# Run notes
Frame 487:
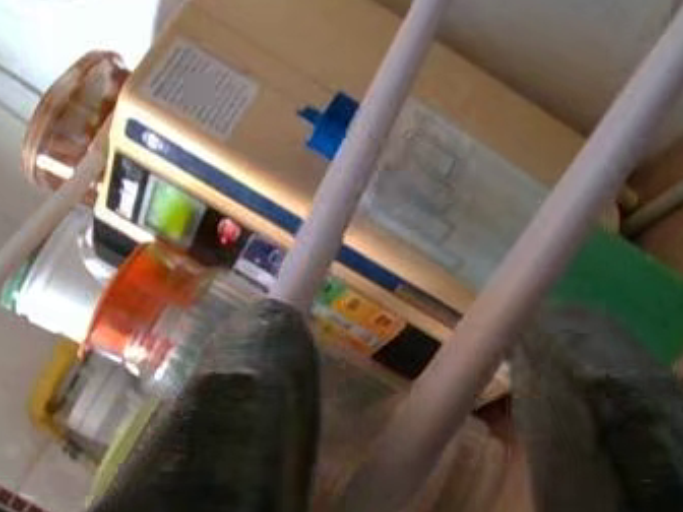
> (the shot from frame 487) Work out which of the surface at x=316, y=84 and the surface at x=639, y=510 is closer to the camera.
The surface at x=639, y=510 is closest.
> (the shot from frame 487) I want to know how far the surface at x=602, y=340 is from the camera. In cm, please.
I'd say 8.2 cm.
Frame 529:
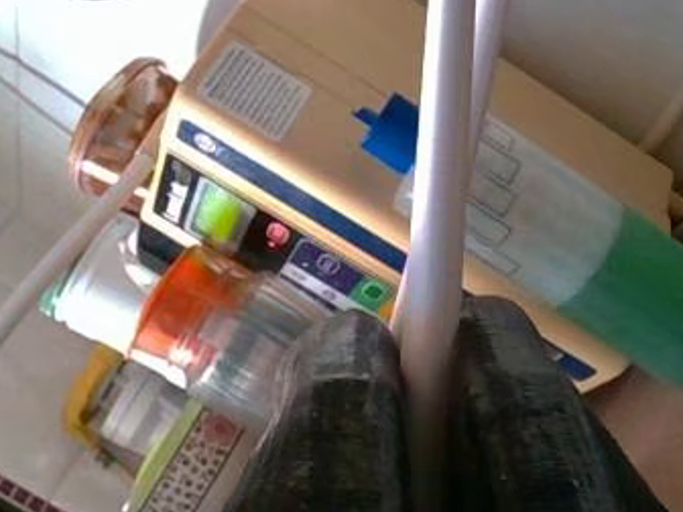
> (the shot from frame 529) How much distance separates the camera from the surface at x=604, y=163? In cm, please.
It's roughly 47.5 cm from the lens.
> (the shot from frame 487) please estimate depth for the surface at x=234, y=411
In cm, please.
Looks like 7.0 cm.
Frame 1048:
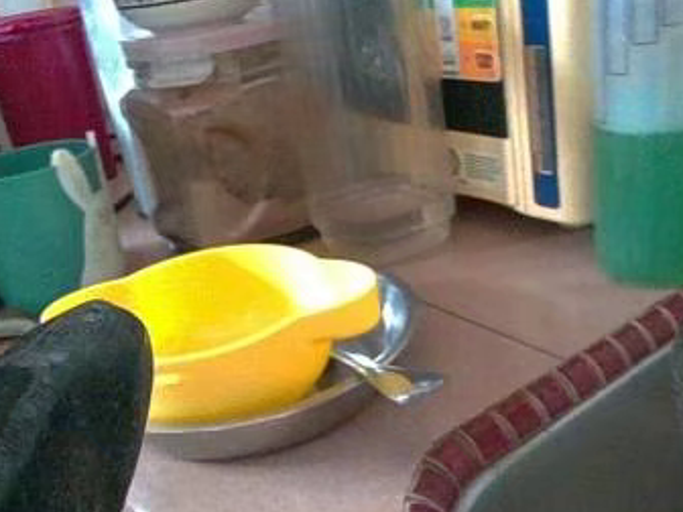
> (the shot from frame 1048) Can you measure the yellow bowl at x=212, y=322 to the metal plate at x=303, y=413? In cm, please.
approx 8.4 cm
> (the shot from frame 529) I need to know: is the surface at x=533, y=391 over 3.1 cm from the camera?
yes
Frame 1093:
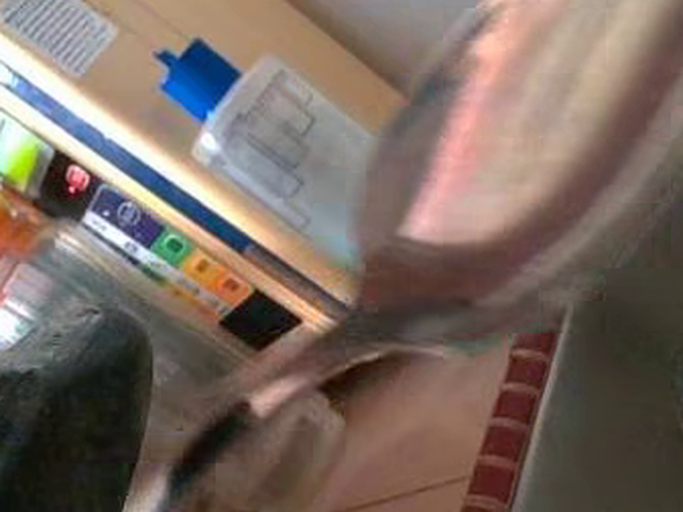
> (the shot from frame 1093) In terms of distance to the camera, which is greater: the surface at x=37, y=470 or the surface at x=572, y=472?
I'd go with the surface at x=572, y=472.
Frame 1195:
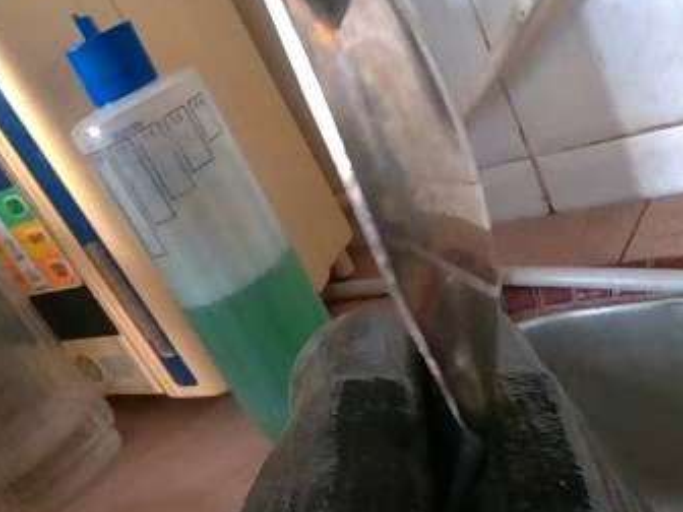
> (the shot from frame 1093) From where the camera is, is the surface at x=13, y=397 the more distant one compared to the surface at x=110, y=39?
no
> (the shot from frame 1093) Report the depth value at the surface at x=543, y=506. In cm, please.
Somewhere near 32.9 cm.
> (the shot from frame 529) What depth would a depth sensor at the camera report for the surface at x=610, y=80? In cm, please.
That's 50.2 cm.
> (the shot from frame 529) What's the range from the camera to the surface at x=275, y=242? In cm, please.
The surface at x=275, y=242 sits about 46.3 cm away.
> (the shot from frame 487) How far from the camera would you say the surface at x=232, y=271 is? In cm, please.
Roughly 48.7 cm.
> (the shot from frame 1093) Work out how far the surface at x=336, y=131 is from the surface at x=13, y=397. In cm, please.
It's about 31.2 cm.
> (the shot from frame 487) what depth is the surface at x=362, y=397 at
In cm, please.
Roughly 47.5 cm from the viewpoint.
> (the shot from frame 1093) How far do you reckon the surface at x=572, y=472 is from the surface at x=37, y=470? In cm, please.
About 31.1 cm apart.
